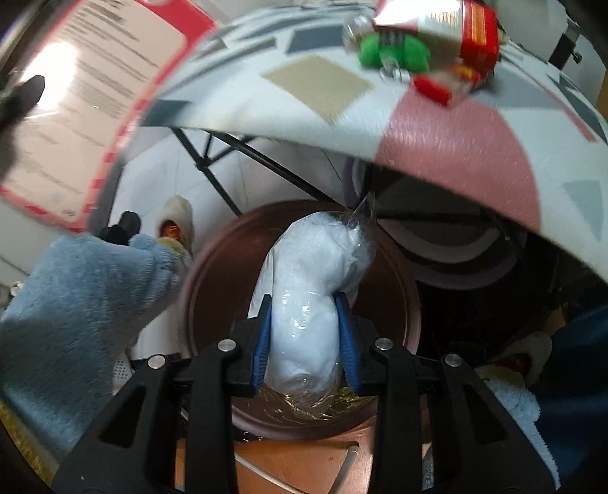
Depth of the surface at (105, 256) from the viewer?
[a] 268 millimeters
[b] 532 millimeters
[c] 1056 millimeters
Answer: [a]
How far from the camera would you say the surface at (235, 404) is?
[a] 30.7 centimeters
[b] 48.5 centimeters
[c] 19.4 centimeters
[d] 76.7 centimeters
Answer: [c]
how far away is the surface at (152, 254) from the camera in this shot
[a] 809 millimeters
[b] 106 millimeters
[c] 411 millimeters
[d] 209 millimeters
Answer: [c]
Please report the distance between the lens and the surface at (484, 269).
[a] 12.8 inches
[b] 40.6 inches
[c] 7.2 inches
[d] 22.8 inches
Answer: [a]
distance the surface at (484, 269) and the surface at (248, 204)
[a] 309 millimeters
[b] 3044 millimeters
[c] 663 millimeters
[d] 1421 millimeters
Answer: [c]
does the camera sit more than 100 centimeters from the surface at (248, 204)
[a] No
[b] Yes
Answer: [a]
